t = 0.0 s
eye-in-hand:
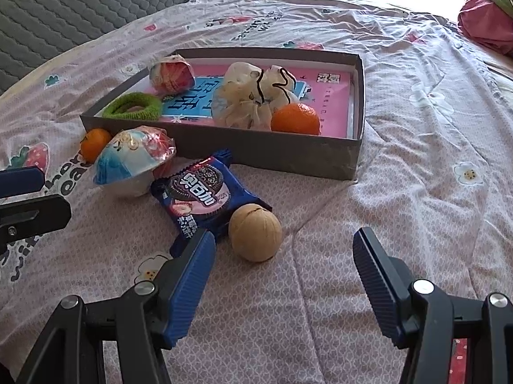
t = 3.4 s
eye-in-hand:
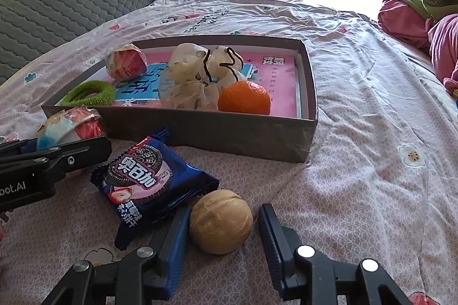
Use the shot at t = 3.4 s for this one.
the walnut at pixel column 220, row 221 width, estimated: 3.3 cm
